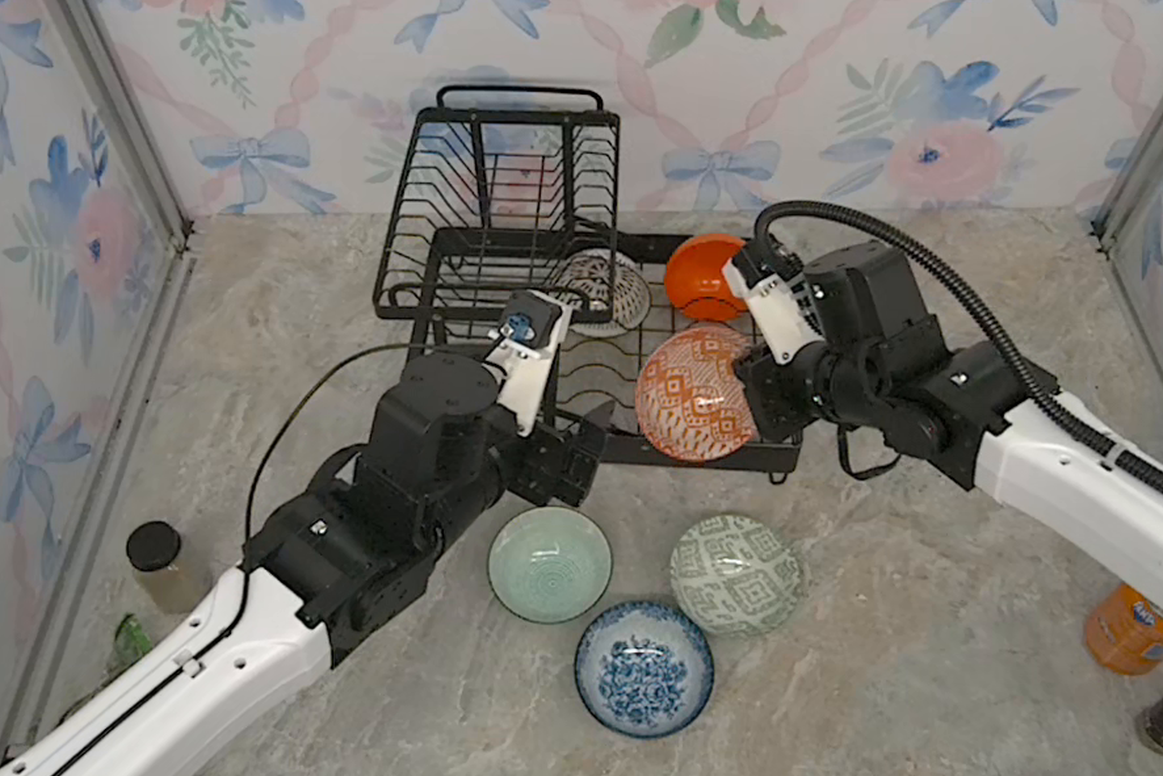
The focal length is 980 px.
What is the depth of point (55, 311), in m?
1.005
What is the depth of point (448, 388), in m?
0.554
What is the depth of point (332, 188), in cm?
122.8
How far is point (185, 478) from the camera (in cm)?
100.1
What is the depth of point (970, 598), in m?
0.928
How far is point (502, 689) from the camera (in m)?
0.866
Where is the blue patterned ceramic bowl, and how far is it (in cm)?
(645, 668), 87.1 cm
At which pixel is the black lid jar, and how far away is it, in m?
(155, 548), 0.846 m
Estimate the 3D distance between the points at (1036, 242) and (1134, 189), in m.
0.126
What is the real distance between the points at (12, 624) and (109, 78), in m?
0.568
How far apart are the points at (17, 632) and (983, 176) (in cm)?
118.0
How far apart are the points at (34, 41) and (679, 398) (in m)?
0.727
